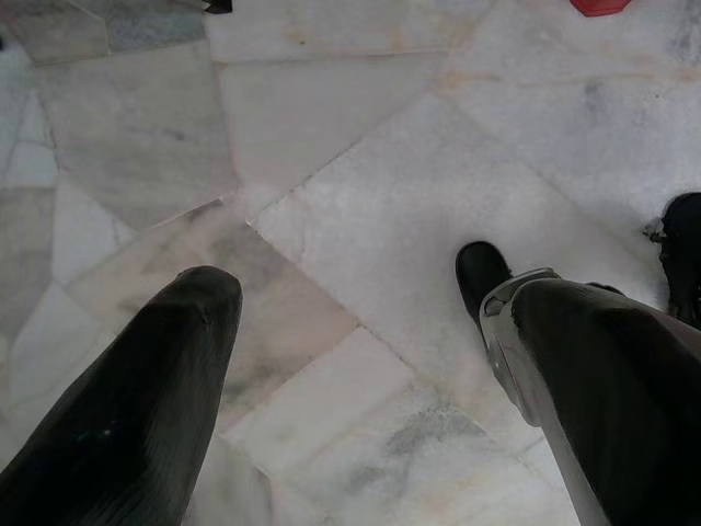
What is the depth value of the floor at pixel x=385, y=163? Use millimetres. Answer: 629 mm.
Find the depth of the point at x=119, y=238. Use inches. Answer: 28 in.
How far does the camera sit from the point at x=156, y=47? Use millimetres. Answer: 672 mm.
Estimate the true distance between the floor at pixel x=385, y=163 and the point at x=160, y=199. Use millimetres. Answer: 358 mm.
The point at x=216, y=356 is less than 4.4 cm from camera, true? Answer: No.
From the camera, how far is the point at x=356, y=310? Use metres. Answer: 0.66 m.
